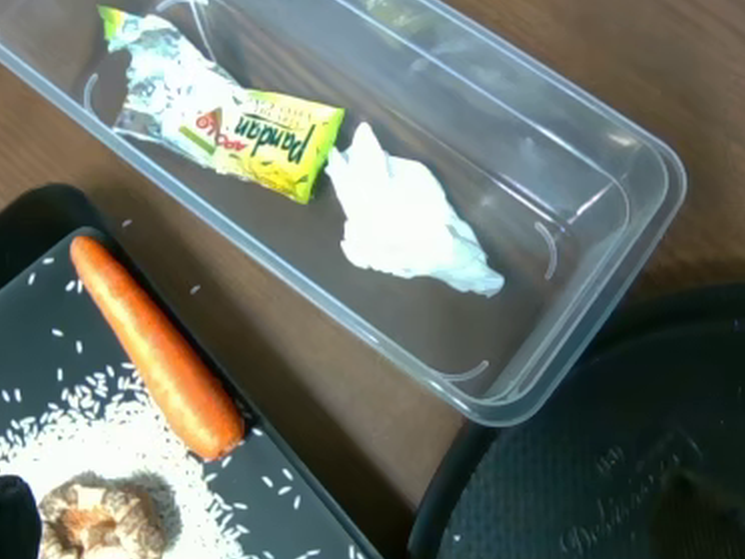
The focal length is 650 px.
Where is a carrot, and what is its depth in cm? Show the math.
Location: (183, 385)
Edge pixels: (132, 358), (175, 329)
Size in the image = sqrt((175 - 132)^2 + (358 - 329)^2) = 52 px
True size ≈ 2.6 cm
Depth = focal length * true size / size in the image = 650 * 2.6 / 52 = 32.5 cm
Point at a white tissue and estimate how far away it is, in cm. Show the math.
Location: (409, 239)
Edge pixels: (352, 262), (446, 196)
Size in the image = sqrt((446 - 352)^2 + (262 - 196)^2) = 115 px
True size ≈ 5.7 cm
Depth = focal length * true size / size in the image = 650 * 5.7 / 115 = 32.2 cm
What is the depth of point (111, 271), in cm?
33.4
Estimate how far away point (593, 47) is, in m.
0.37
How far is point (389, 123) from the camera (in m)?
0.36
